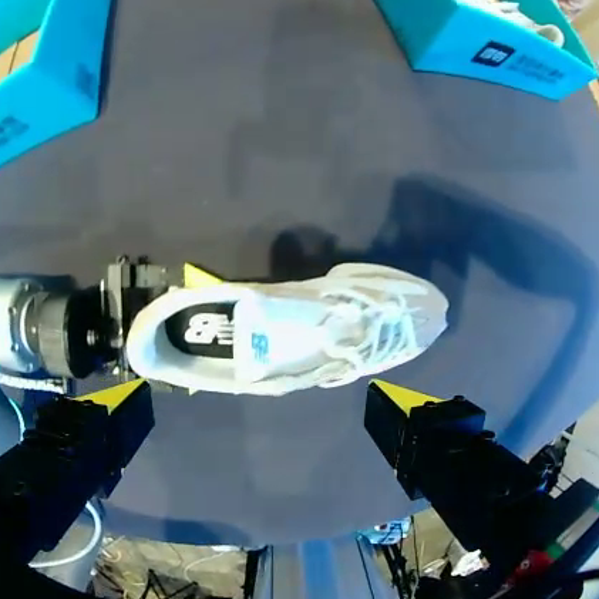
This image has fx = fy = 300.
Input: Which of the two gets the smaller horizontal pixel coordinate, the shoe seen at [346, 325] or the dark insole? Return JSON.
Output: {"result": "the dark insole"}
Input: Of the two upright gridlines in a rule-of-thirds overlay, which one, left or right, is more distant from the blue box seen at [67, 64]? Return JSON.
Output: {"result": "right"}
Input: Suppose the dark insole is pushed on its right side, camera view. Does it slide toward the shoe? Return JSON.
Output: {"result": "no"}
